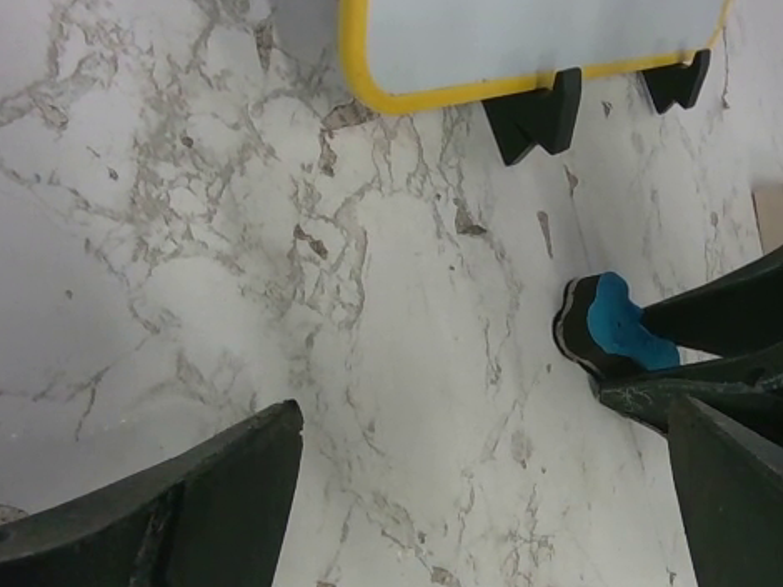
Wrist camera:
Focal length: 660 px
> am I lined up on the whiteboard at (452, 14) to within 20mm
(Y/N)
N.
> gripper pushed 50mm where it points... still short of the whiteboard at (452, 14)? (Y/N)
Y.
